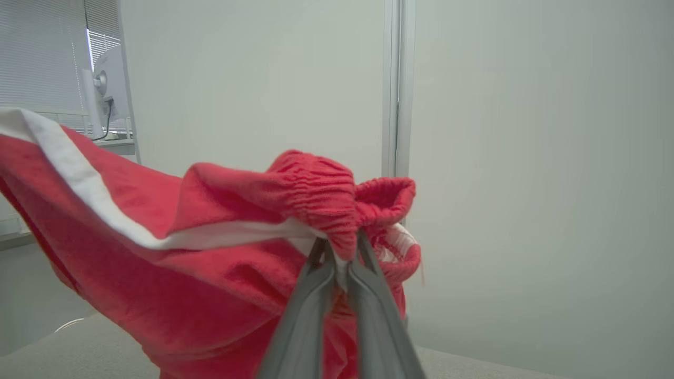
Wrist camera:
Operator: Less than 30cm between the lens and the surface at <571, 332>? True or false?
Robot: false
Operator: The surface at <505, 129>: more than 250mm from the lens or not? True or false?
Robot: true
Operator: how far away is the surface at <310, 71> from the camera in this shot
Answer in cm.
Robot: 72.1cm from the camera.
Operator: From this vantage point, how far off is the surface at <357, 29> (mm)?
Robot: The camera is 653mm from the surface at <357, 29>.
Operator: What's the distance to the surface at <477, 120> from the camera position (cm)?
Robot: Close to 59.0cm.
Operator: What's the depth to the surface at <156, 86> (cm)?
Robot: Roughly 95.2cm from the viewpoint.
